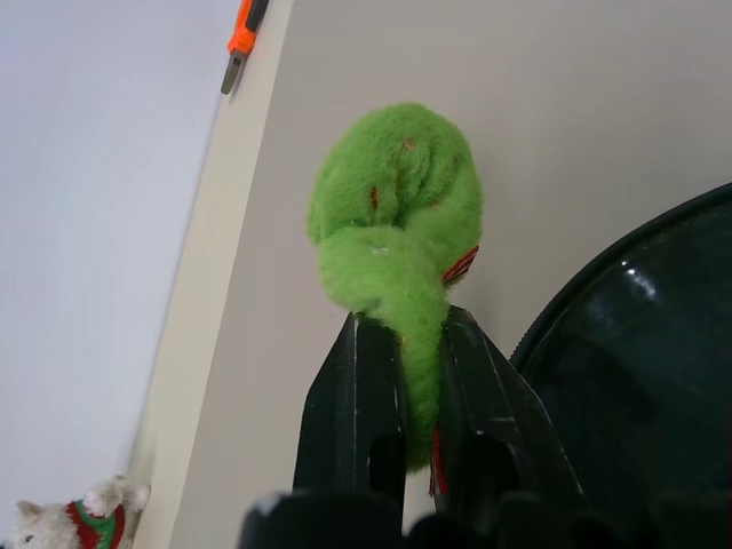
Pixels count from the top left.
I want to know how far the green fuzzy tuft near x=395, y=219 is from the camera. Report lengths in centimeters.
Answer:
9.7 cm
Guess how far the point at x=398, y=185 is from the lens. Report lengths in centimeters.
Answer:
9.7 cm
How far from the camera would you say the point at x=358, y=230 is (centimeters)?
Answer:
9.0 cm
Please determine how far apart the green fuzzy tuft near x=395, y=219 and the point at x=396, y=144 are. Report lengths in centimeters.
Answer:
1.6 cm
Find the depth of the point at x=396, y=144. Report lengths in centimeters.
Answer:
9.6 cm
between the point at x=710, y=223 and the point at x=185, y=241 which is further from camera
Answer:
The point at x=185, y=241
